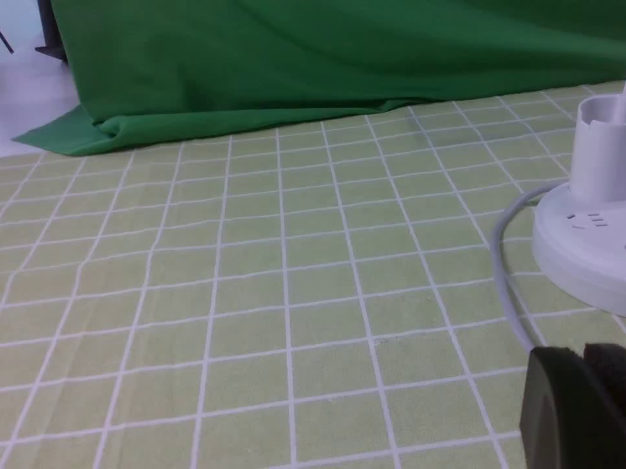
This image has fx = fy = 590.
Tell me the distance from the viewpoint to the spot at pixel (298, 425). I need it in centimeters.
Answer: About 30cm.
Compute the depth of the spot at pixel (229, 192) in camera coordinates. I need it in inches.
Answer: About 21in.
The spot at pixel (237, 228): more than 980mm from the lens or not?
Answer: No.
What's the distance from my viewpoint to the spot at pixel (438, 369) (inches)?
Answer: About 13in.
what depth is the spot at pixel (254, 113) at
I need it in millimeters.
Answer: About 632mm.
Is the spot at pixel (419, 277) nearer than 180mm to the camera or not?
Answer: No.
